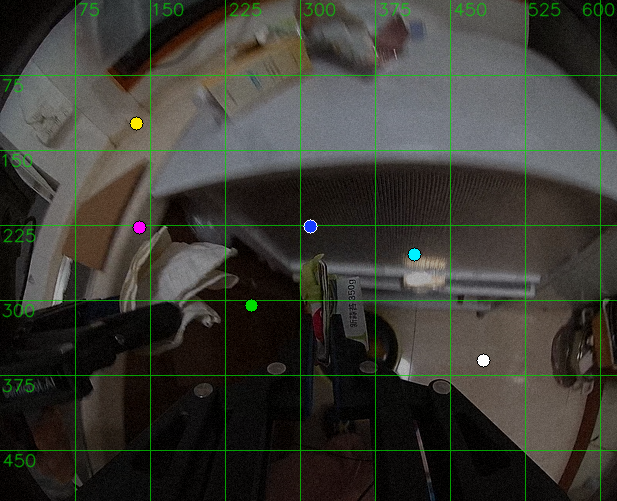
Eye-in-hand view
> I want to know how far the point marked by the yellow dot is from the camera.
Approximately 42.3 centimeters.
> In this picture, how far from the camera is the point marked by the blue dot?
Approximately 33.6 centimeters.
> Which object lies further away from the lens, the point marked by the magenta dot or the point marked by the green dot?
The point marked by the green dot.
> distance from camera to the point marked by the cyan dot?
Approximately 36.5 centimeters.
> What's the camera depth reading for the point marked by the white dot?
Approximately 64.2 centimeters.
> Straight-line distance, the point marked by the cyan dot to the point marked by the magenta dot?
Approximately 39.3 centimeters.
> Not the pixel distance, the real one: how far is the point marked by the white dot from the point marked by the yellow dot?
Approximately 132.7 centimeters.
